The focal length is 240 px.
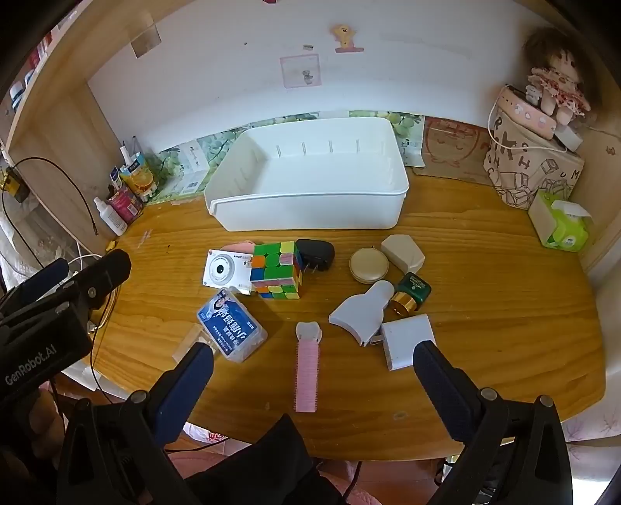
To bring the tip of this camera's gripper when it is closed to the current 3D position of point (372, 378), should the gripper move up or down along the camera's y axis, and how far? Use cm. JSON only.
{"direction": "down", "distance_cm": 8.2}

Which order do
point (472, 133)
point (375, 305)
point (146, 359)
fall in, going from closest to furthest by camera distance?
point (375, 305) < point (146, 359) < point (472, 133)

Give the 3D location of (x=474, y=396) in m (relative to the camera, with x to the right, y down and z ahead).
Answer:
(0.056, 0.042, 0.062)

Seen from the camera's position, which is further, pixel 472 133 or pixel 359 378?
pixel 472 133

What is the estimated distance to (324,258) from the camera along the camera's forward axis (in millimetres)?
313

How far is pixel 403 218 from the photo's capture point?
35.9 centimetres

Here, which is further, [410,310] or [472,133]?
[472,133]

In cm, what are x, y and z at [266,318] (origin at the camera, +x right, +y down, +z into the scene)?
(-6.3, 5.8, 30.8)

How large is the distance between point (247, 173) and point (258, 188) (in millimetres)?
57

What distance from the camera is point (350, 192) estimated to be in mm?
286

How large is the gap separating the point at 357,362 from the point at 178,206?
50.6 centimetres

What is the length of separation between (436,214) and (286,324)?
295 mm

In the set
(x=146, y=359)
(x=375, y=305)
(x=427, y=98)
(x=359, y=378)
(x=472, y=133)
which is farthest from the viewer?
(x=472, y=133)

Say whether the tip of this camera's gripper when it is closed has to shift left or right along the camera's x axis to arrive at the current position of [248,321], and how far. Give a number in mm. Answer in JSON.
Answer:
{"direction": "left", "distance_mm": 79}

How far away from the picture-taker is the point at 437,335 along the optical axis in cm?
26.1

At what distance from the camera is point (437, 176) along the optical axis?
400 mm

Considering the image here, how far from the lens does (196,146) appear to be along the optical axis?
481 millimetres

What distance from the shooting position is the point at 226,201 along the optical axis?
31.9 centimetres

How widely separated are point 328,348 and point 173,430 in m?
0.226

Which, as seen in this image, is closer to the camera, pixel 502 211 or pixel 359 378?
pixel 359 378

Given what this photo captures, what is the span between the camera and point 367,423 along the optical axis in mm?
225

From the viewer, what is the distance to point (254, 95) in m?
0.371

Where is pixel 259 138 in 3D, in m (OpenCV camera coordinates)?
(-0.119, -0.299, 0.454)

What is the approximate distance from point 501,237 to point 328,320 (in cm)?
32.5

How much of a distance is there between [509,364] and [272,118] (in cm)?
59.5

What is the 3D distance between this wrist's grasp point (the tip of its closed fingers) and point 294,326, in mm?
172

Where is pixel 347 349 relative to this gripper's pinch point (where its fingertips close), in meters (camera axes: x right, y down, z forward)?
(0.038, 0.052, 0.143)
